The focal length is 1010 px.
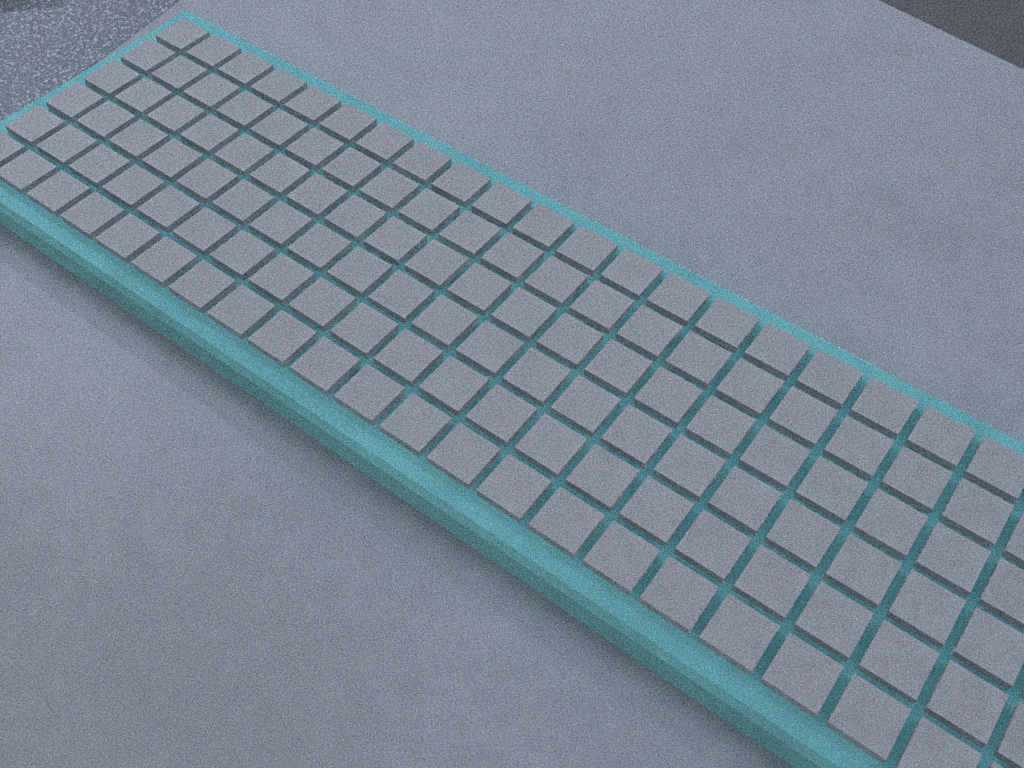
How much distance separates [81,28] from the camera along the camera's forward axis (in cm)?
46.0

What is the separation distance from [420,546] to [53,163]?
0.214 m

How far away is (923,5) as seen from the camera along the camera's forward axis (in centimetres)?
177.3

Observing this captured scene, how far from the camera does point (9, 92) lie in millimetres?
432

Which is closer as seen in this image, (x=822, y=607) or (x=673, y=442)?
(x=822, y=607)

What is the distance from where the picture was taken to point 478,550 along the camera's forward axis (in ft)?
0.991

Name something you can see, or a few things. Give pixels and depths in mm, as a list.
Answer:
- keyboard (555,398): 322 mm

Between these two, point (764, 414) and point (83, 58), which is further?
point (83, 58)

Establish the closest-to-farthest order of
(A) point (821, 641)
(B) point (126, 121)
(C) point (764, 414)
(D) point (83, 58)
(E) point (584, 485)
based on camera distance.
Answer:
(A) point (821, 641) < (E) point (584, 485) < (C) point (764, 414) < (B) point (126, 121) < (D) point (83, 58)

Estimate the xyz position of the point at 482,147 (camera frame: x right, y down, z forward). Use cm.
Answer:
(-1.2, -9.8, 41.7)

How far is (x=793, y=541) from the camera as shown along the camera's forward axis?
29.0 cm

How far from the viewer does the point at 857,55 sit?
0.460m

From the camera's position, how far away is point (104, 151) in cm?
38.5

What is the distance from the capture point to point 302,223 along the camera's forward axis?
1.193 ft

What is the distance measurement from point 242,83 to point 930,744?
0.343 meters

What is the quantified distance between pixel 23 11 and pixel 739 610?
41.8cm

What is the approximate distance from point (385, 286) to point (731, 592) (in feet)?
0.502

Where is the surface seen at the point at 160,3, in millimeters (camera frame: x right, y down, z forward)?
(-165, -179, 473)
